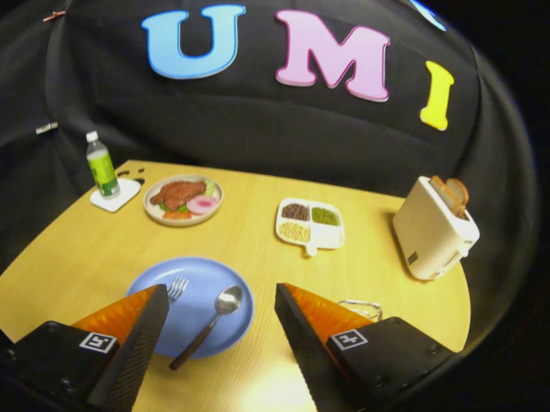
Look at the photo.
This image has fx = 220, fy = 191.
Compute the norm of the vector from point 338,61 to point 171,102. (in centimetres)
50.2 centimetres

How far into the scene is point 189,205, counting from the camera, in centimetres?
48.5 centimetres

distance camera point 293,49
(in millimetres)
426 millimetres

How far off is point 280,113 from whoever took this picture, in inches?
22.2 inches

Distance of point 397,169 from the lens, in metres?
0.674 metres

